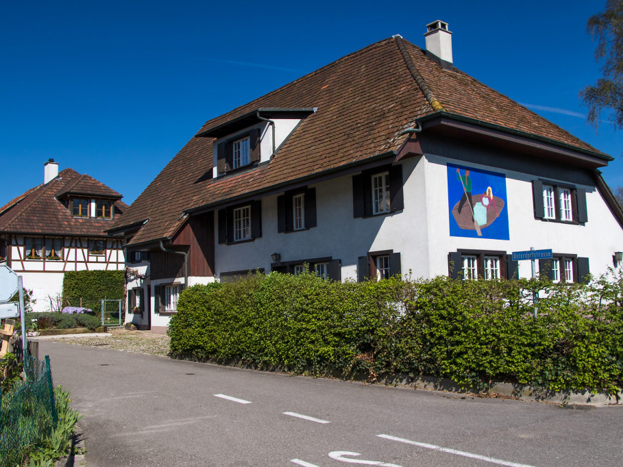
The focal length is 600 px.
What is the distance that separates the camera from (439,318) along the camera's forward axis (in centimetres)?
1072

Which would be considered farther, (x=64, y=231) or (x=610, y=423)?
(x=64, y=231)

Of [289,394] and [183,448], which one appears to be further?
[289,394]

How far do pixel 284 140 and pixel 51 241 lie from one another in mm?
26109

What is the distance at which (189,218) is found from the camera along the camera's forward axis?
76.4 ft

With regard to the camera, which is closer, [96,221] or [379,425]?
[379,425]

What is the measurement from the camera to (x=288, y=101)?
24100 millimetres

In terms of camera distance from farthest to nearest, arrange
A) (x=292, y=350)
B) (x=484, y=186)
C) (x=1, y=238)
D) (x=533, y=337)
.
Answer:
(x=1, y=238) > (x=484, y=186) > (x=292, y=350) > (x=533, y=337)

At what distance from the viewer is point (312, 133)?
19.8m

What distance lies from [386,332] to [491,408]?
2.85 m

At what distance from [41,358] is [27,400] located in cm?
1103

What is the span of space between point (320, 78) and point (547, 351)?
16615 mm

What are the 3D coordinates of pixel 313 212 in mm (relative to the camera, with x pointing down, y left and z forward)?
(-655, -65, 18656)

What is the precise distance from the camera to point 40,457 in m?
6.15

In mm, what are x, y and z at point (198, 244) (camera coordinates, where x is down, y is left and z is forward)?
(441, 4427, 23388)

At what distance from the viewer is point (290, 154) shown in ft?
64.9

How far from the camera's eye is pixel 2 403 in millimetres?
5844

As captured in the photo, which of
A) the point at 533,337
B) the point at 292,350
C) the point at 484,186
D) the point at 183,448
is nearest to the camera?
the point at 183,448

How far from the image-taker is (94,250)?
4269cm

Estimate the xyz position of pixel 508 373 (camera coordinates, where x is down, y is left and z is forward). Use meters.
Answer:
(2.31, -3.25, 9.82)

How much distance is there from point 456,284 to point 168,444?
18.7 feet

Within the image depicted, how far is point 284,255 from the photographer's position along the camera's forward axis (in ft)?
64.9

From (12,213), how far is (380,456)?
144 feet
